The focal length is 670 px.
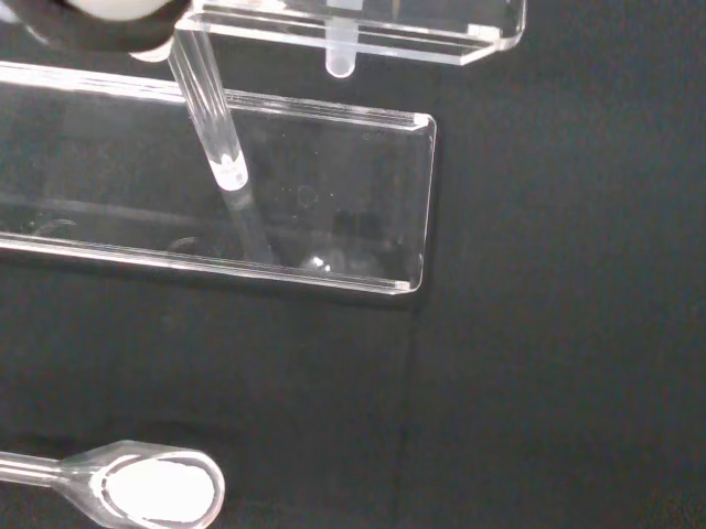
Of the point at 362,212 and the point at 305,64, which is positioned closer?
the point at 362,212

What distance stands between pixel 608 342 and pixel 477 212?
89 mm

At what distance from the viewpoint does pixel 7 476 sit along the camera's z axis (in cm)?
28.6

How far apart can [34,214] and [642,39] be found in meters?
0.334

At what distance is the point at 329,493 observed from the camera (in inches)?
11.76

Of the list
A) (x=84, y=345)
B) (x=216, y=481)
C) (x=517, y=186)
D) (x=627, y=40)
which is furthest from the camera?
(x=627, y=40)

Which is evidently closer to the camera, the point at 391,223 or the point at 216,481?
the point at 216,481

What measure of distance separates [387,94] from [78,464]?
233 millimetres

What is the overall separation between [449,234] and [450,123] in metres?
0.062

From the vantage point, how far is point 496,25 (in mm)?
153

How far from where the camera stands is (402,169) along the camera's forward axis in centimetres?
34.5

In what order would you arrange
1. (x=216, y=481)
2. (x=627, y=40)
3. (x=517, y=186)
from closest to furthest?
(x=216, y=481) < (x=517, y=186) < (x=627, y=40)

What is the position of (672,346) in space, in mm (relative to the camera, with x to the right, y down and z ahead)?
(151, 39, 325)

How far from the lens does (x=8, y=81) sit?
35.1cm

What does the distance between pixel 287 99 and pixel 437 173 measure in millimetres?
88

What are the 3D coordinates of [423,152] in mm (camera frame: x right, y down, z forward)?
(35, -59, 348)

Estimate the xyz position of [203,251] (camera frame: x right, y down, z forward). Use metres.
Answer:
(-0.074, -0.007, 0.328)

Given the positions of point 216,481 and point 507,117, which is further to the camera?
point 507,117

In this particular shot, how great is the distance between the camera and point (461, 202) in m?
0.343

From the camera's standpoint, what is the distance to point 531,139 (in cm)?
35.5

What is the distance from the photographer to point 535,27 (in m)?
0.376

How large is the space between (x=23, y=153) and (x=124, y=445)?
15.7cm

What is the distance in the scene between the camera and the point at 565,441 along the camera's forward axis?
1.016 ft
